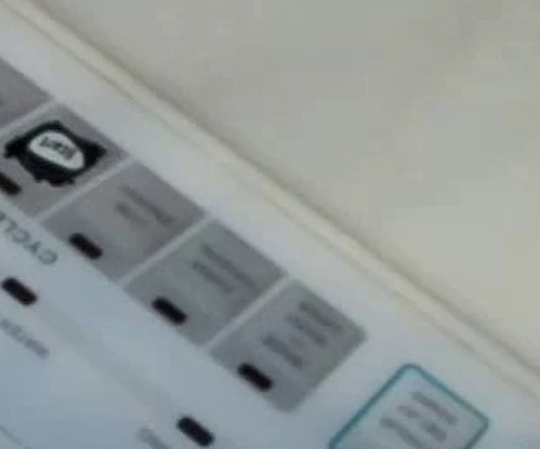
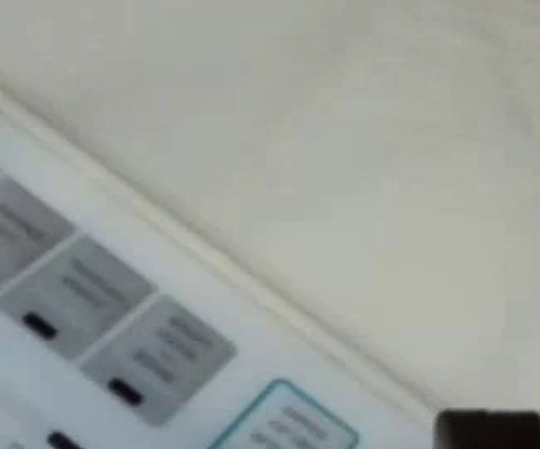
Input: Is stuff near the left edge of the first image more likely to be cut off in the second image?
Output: Yes
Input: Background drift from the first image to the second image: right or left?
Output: Left
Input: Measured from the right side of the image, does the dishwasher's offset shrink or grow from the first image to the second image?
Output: Grow
